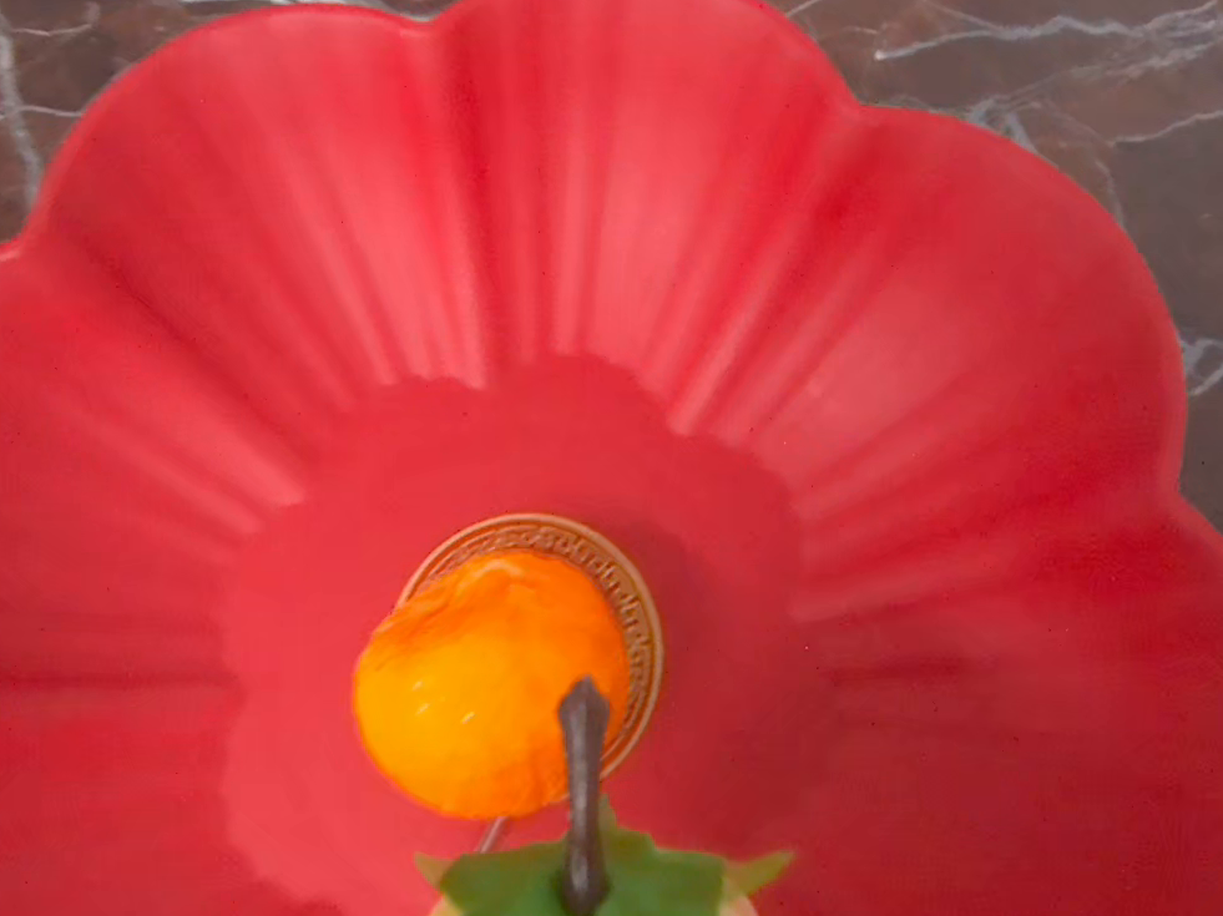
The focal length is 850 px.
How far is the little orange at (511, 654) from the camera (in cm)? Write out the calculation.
Real span ≈ 4.7 cm
Endpoints: (410, 794), (575, 567)
Span in the image = √((575 - 410)² + (794 - 567)²) = 281 px
Distance = focal length × real span / span in the image = 850 × 4.7 / 281 = 14.2 cm
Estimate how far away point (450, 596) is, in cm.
15.0
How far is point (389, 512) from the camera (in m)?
0.195
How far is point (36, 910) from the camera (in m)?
0.151
